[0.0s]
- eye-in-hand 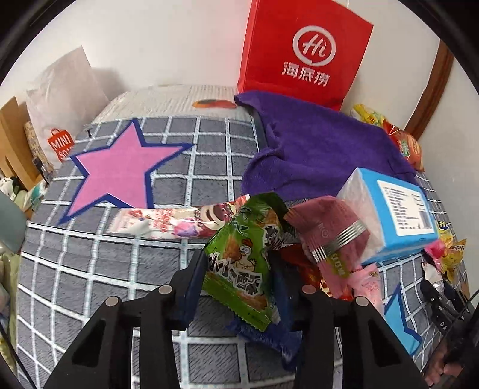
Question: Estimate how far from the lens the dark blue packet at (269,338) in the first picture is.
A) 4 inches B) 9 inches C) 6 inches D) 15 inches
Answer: A

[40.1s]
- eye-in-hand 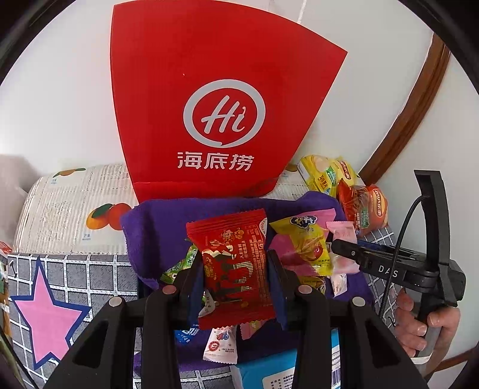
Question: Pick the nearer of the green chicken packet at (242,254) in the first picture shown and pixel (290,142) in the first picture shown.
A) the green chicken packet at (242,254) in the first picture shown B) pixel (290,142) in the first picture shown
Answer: A

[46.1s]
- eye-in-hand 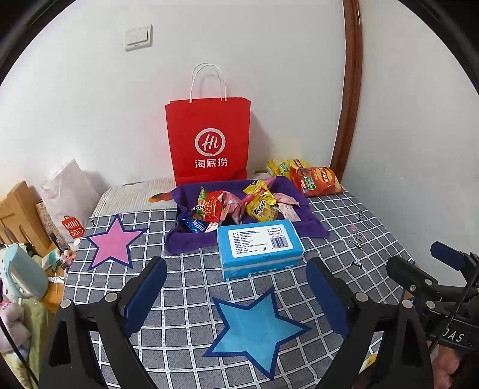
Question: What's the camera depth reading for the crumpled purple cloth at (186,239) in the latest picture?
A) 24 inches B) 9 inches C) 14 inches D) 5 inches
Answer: C

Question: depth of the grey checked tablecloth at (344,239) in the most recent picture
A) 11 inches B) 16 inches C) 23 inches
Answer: B

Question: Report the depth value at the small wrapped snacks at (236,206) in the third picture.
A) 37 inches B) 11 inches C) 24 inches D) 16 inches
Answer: D

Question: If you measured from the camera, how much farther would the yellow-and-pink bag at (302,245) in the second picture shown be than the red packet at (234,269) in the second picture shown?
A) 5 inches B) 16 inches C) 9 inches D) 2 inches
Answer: A

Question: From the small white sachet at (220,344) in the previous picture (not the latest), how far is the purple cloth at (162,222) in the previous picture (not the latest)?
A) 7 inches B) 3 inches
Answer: A

